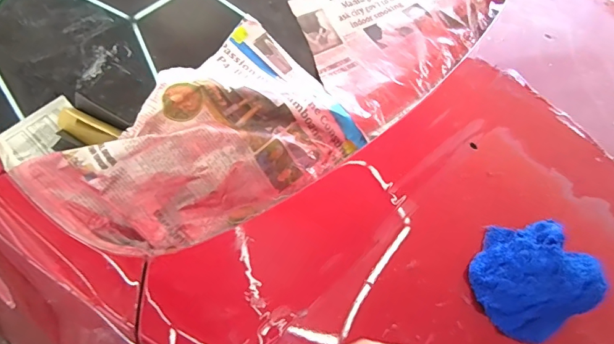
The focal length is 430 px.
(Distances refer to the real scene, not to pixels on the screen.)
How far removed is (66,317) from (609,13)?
4.281ft

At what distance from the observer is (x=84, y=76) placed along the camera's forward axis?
53.8cm

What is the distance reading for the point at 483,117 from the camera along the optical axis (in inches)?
27.68

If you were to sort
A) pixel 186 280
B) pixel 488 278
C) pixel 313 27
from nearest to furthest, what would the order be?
pixel 186 280 < pixel 488 278 < pixel 313 27

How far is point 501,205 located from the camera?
61.7cm

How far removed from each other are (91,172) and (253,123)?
0.204 meters

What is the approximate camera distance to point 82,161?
19.14 inches

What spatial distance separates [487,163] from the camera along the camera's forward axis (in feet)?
2.159

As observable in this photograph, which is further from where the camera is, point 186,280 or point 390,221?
point 390,221

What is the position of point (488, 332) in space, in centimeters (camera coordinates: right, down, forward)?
(21.9, 19.3, 52.7)

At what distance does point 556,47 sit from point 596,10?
0.322m

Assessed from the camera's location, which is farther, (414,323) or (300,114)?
(300,114)

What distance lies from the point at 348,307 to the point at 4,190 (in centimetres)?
41.5

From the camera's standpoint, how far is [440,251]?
56.3 centimetres

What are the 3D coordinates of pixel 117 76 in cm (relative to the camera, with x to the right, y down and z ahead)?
(-24.6, -12.5, 55.5)

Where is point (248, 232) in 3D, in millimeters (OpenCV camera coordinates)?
(-71, 73, 526)

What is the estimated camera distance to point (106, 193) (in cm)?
50.7

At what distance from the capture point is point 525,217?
611mm

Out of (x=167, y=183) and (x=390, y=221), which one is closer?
(x=167, y=183)

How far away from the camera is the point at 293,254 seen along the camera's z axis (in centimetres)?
52.4

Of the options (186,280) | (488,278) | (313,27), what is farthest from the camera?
(313,27)

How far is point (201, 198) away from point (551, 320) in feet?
1.462

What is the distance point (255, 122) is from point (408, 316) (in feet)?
1.012
